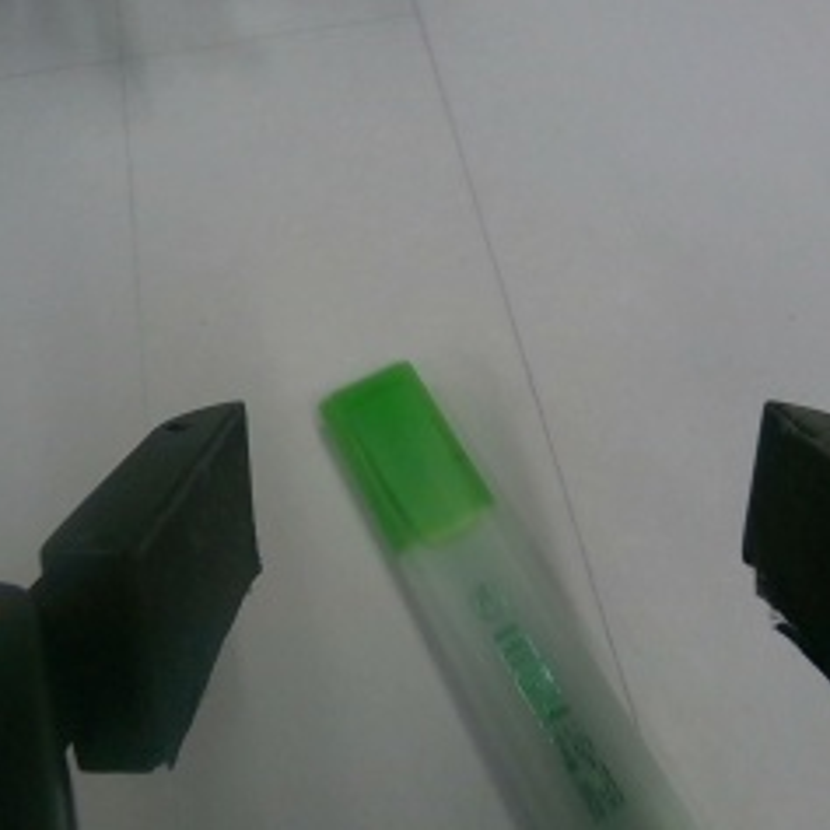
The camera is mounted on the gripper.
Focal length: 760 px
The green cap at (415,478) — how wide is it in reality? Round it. 0.02 m.
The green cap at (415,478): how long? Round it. 0.04 m.
